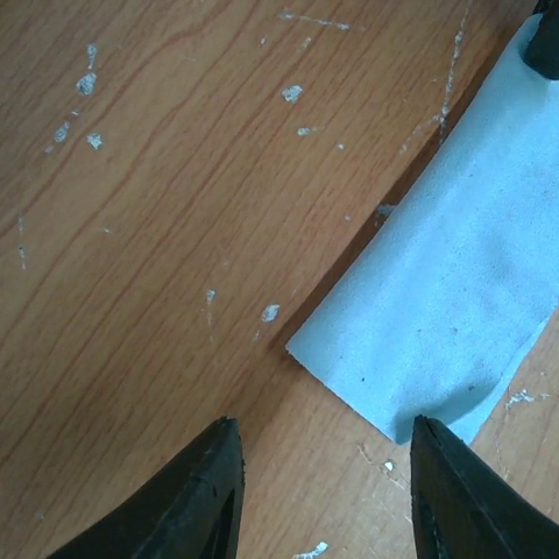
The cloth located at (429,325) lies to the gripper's right.
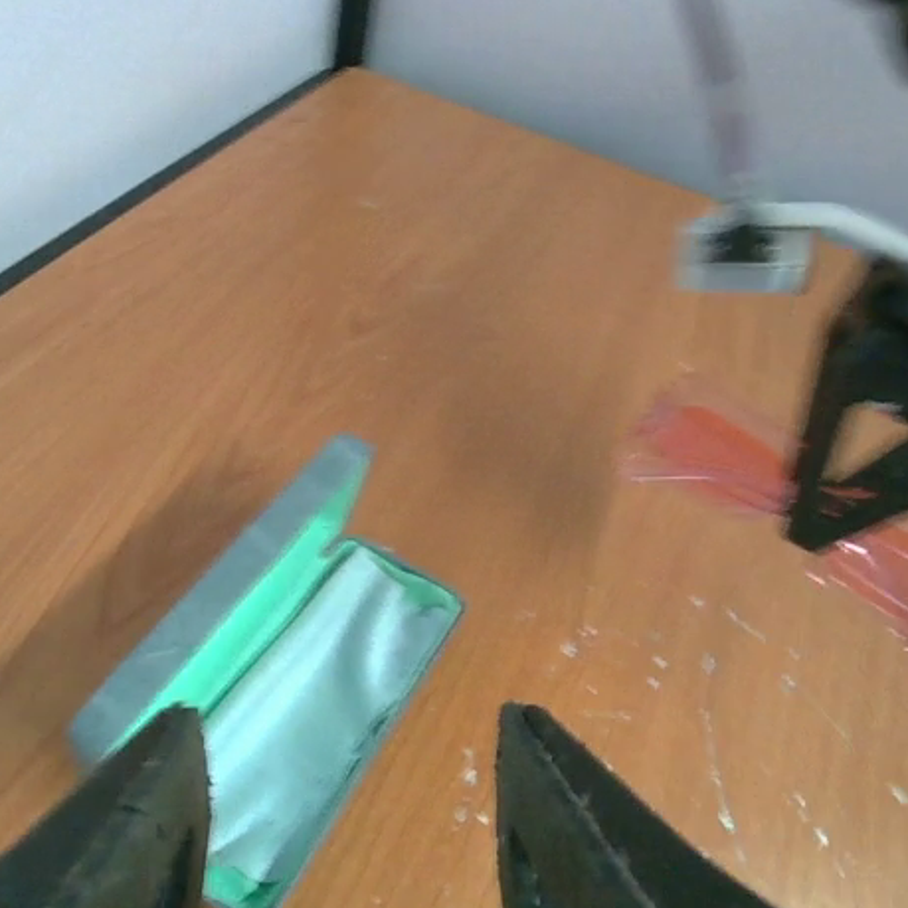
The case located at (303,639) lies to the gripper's left.
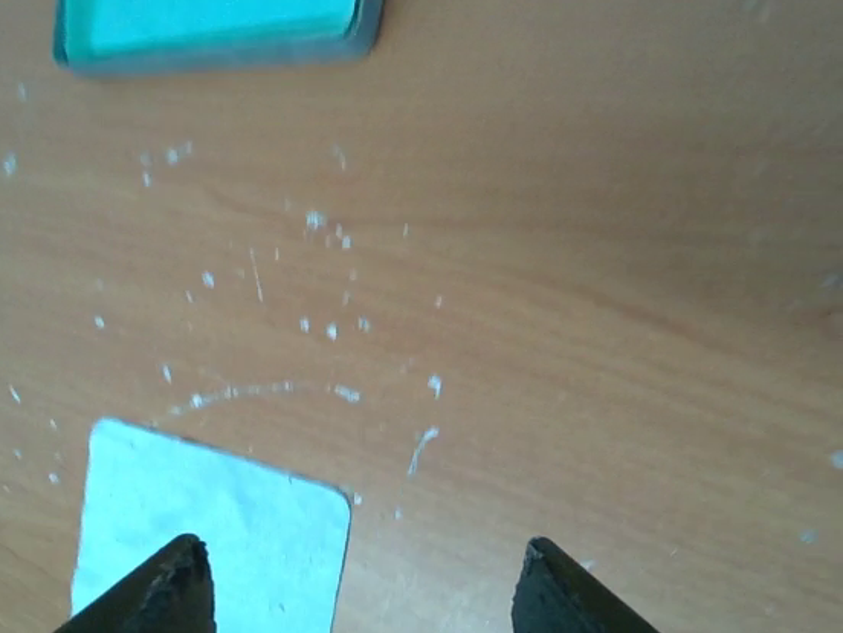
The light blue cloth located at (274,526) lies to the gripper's left.
